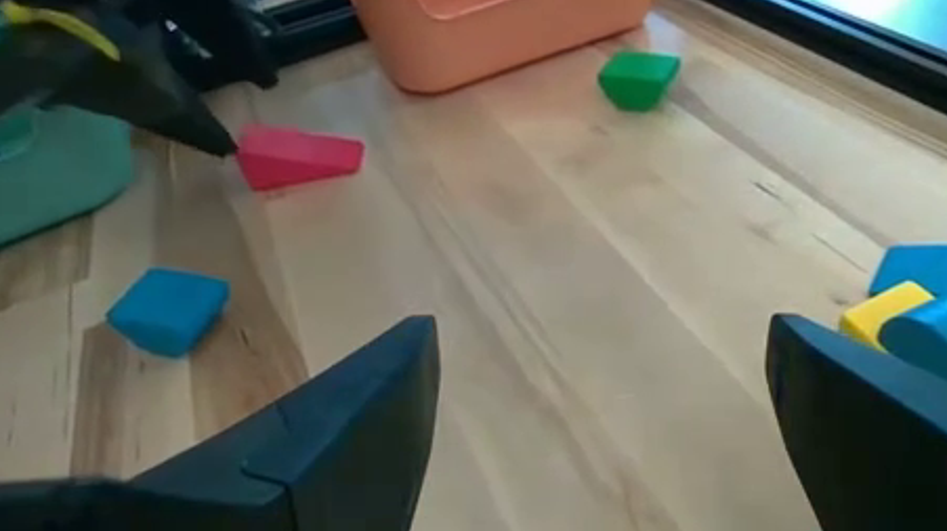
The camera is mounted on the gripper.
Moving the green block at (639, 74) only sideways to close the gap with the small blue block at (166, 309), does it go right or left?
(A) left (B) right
(A) left
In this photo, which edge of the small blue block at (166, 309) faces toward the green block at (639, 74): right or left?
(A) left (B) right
(B) right
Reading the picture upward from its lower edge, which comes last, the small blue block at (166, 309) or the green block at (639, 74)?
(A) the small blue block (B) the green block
(B) the green block
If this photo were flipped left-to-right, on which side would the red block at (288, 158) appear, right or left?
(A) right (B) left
(A) right
